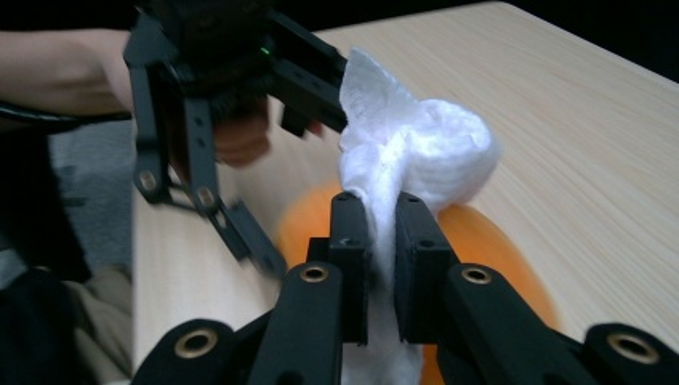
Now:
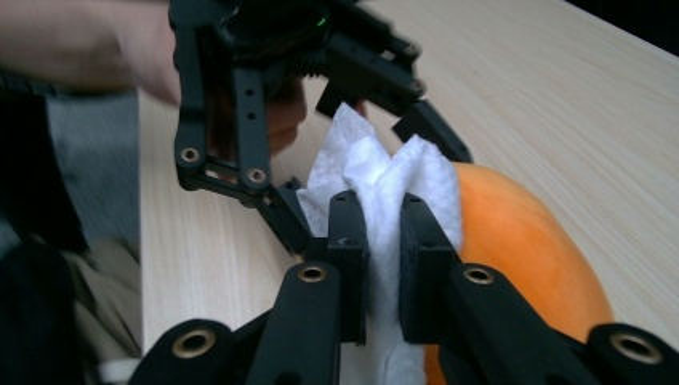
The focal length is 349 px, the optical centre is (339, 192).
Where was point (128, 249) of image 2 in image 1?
[125, 274]
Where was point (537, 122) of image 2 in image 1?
[511, 140]
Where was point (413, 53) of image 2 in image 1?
moved
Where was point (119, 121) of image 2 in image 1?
[122, 145]
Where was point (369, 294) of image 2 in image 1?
on the gripper
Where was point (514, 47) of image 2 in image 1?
[492, 67]
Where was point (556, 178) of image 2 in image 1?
[527, 195]
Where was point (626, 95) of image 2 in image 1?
[598, 110]
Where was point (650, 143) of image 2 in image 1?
[619, 157]
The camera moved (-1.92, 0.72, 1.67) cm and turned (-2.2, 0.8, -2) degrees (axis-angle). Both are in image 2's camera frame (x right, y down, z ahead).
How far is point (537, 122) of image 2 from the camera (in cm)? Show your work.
Match in image 1: (511, 140)
Lens distortion: small
Corrected for the turn = (511, 140) rotated by (2.2, -0.8, 2) degrees = (508, 133)
Disparity in x = 508 − 537 = -29 px
Pixels from centre = 508 − 339 = 169 px
Depth = (focal length × move right − pixels from centre × move ahead) / disparity = (349 × (-1.92) − 169 × 1.67) / (-29) = (-670.08 − 282.23) / (-29) = -952.31 / (-29) = 32.8 cm
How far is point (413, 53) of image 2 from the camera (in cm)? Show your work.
Match in image 1: it moved, so can't triangulate
Depth by eye ≈ 17.0 cm
